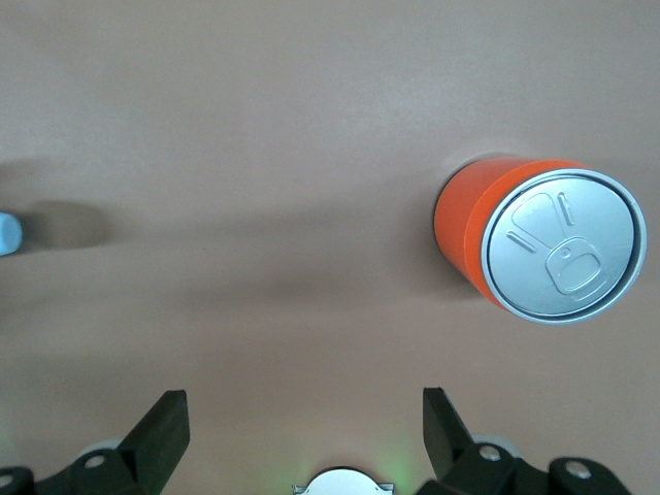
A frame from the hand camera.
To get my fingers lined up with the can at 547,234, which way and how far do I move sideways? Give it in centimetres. Right: 22.9 centimetres
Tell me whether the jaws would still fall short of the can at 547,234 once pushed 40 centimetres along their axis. Nope
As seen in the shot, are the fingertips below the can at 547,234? Yep
